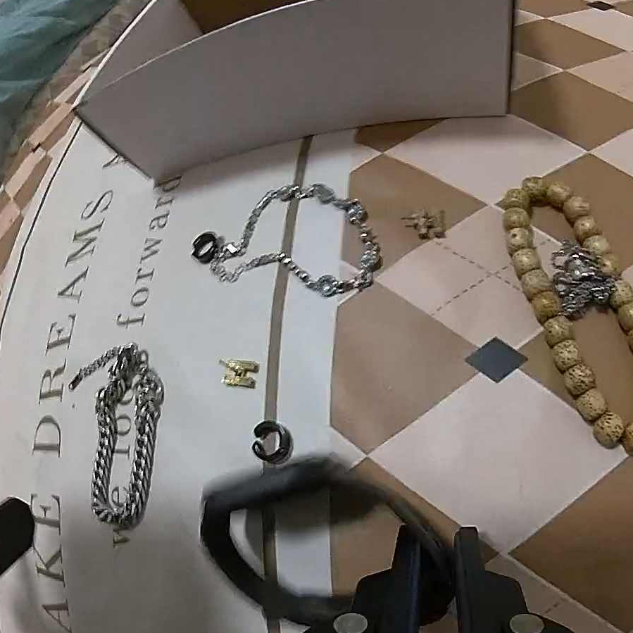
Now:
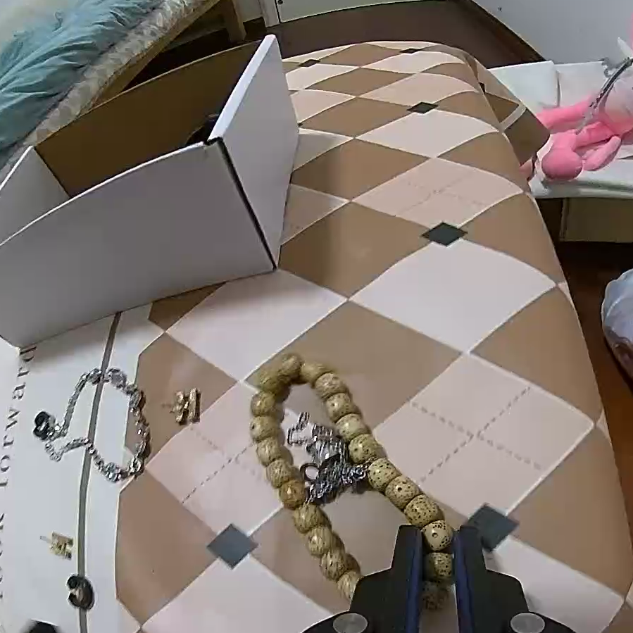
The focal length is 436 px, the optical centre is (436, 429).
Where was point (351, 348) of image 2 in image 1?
[601, 193]
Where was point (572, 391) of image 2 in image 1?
out of view
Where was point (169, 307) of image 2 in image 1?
[381, 132]
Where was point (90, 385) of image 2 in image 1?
[279, 202]
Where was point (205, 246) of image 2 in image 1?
[447, 76]
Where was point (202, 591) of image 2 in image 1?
[457, 408]
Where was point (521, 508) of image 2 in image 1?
out of view
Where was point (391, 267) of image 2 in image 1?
[620, 134]
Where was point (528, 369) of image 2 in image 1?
out of view
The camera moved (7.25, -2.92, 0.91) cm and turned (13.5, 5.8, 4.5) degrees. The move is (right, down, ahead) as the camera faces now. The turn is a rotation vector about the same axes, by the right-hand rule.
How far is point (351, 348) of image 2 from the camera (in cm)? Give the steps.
Match in image 1: (601, 193)
Lens distortion: too large to triangulate
Estimated depth ≈ 15.3 cm
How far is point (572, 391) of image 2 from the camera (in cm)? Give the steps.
Match in image 1: out of view, so can't triangulate
Estimated depth ≈ 14.6 cm
